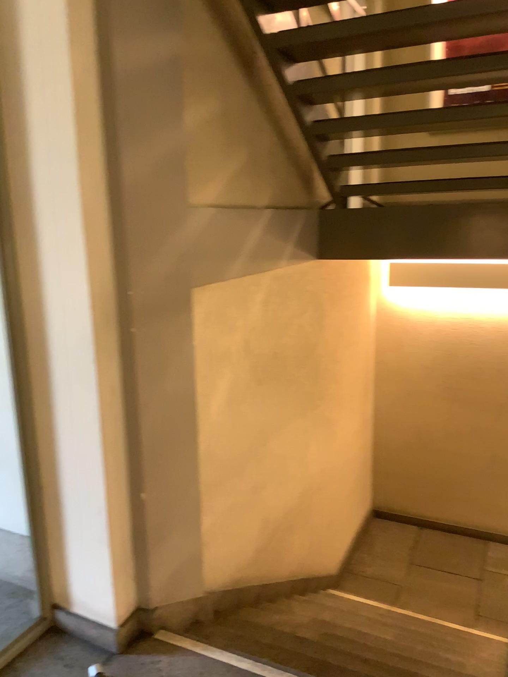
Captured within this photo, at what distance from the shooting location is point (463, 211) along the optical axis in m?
3.70

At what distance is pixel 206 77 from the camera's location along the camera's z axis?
2.75 metres

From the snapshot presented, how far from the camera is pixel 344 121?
10.6 feet

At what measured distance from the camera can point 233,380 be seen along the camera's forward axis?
3289 millimetres

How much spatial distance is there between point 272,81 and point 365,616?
3.36 m

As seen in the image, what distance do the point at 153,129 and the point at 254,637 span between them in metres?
2.41

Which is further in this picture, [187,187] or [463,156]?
[463,156]

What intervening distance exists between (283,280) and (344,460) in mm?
1950

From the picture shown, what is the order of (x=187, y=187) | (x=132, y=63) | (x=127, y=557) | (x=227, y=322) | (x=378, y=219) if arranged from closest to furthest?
(x=132, y=63)
(x=127, y=557)
(x=187, y=187)
(x=227, y=322)
(x=378, y=219)

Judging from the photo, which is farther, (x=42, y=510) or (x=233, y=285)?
(x=233, y=285)

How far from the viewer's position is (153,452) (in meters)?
2.51

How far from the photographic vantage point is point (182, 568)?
2.71m

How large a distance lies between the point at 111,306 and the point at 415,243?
7.72ft

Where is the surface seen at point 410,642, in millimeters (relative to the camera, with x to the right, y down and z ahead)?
(897, 1779, 3211)

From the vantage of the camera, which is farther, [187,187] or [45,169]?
[187,187]

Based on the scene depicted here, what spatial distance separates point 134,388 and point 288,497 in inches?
82.5

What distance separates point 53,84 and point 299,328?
244 centimetres

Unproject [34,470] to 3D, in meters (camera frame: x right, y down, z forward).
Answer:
(-0.94, 0.60, 2.43)

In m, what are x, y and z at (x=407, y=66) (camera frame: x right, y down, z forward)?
(0.77, -1.31, 2.79)

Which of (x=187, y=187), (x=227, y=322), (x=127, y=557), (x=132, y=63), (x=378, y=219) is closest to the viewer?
(x=132, y=63)

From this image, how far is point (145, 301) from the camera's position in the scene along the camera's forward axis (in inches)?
91.7

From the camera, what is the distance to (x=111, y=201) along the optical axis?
7.04ft

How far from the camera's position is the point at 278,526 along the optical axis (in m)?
3.94
